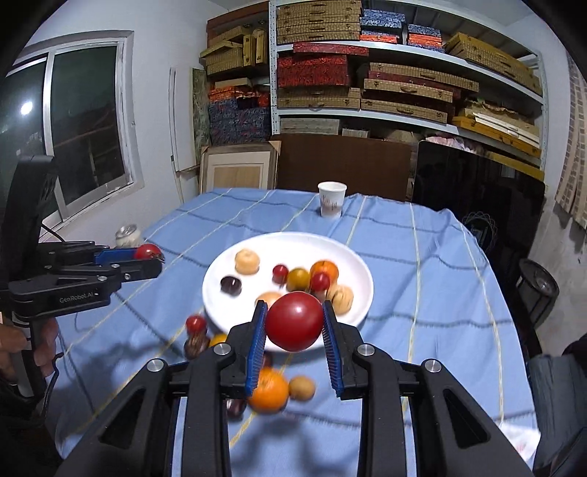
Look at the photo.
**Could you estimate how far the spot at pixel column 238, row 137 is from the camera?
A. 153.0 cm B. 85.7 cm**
A

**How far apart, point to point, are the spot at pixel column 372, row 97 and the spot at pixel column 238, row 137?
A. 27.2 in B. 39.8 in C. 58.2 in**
B

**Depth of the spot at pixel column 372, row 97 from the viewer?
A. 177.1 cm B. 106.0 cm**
B

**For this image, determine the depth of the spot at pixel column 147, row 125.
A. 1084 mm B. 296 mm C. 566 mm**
A

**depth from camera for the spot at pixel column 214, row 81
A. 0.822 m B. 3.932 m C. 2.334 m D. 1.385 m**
D

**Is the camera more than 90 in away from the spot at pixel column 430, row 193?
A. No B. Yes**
A

